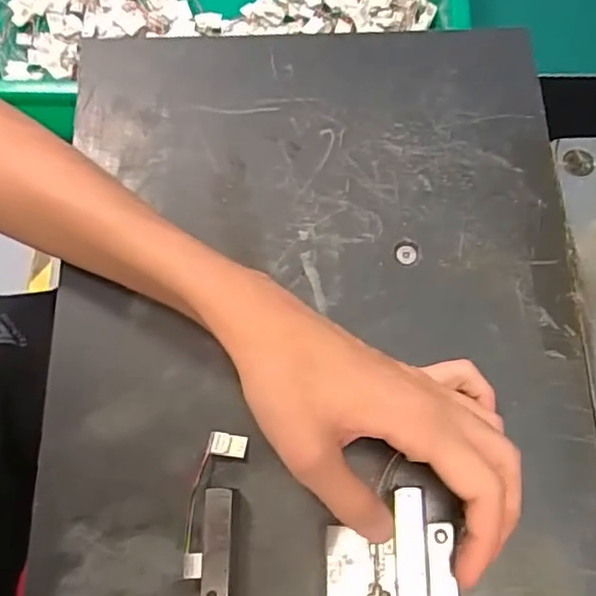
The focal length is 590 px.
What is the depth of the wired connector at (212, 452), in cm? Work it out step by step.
Edges: (231, 434), (183, 579)
True span: about 7.8 cm
Apparent span = sqrt((231 - 183)^2 + (579 - 434)^2) = 153 px
Depth = focal length * true span / apparent span = 590 * 7.8 / 153 = 30.1 cm
